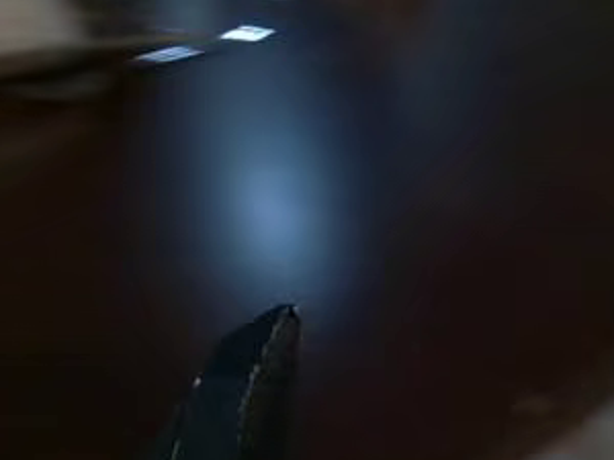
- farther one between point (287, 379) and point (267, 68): Point (267, 68)
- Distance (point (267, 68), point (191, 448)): 41 centimeters
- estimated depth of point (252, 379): 9 centimeters
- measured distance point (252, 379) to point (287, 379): 1 centimeter
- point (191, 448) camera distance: 8 centimeters
